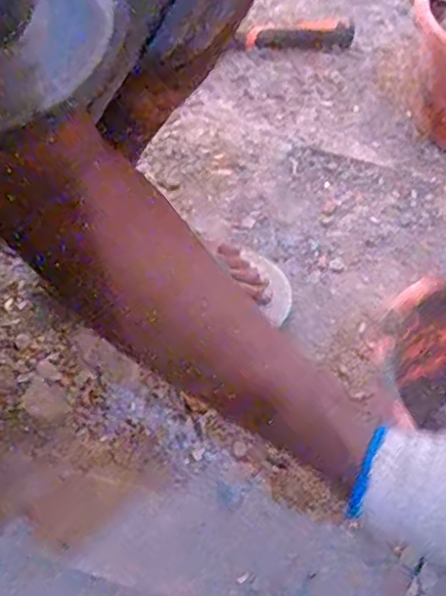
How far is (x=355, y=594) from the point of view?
1.635ft

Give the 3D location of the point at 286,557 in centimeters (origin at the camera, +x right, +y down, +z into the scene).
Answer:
(5.5, 22.6, 52.2)

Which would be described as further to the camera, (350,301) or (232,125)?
(232,125)

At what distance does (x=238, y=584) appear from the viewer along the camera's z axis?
0.51 metres

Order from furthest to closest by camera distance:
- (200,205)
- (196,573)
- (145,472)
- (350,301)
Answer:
(200,205) → (350,301) → (145,472) → (196,573)

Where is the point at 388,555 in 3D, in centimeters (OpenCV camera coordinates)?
(14.2, 22.1, 51.0)

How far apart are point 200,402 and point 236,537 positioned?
0.14 metres

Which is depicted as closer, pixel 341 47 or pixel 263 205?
pixel 263 205

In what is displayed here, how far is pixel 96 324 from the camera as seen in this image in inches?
26.09

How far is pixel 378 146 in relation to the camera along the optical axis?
2.802 ft

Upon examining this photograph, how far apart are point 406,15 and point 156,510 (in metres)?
0.87

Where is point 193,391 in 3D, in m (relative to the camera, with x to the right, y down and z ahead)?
(-0.030, 0.096, 0.626)

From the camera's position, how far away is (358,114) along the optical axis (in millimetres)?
897

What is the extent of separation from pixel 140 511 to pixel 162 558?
46 millimetres

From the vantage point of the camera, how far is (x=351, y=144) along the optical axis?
85.4cm

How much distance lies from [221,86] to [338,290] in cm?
35.6

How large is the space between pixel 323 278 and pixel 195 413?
0.22 metres

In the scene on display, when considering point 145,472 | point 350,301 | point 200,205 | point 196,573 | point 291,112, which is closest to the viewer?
point 196,573

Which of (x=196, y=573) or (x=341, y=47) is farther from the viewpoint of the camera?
(x=341, y=47)

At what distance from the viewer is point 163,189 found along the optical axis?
2.587 ft

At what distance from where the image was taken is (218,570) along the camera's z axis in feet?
1.69

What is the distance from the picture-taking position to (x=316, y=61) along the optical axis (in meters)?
0.96

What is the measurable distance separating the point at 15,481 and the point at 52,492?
0.113 ft
